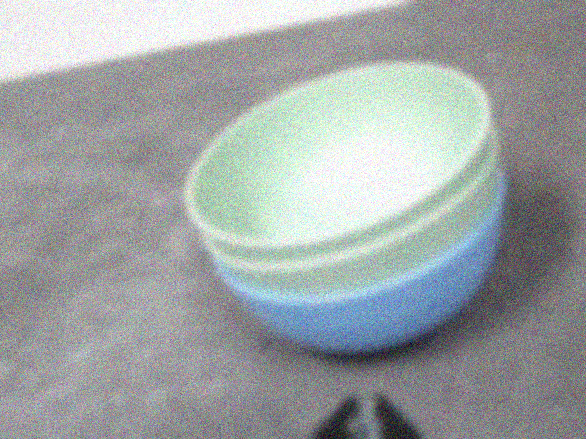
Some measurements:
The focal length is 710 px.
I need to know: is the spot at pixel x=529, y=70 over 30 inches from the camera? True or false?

false

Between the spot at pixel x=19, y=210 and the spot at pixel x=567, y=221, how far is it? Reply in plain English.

The distance is about 16.6 inches.

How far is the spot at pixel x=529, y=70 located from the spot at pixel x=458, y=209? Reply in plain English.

I'd say 11.7 inches.

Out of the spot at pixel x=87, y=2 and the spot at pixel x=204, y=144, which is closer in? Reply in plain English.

It's the spot at pixel x=204, y=144.

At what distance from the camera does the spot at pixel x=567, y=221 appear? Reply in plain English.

Close to 13.9 inches.

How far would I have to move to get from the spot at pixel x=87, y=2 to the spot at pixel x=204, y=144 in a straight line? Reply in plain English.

Straight line: 13.6 inches.

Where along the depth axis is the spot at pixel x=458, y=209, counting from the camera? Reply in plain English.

Around 10.3 inches.

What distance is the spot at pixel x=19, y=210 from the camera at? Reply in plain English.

I'd estimate 23.1 inches.

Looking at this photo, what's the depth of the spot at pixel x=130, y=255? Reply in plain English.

Close to 18.5 inches.

